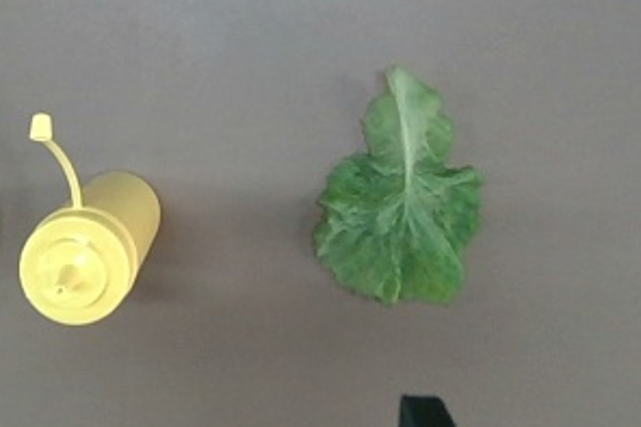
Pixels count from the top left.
Q: In the horizontal range covered by the crinkly green lettuce leaf at x=399, y=222 and the yellow squeeze bottle at x=83, y=259, is the crinkly green lettuce leaf at x=399, y=222 at the left or right end?
A: Right.
Q: Suppose someone exchanges the positions of the crinkly green lettuce leaf at x=399, y=222 and the yellow squeeze bottle at x=83, y=259; where would the yellow squeeze bottle at x=83, y=259 sit relative to the crinkly green lettuce leaf at x=399, y=222 in the photo, right or left?
A: Right.
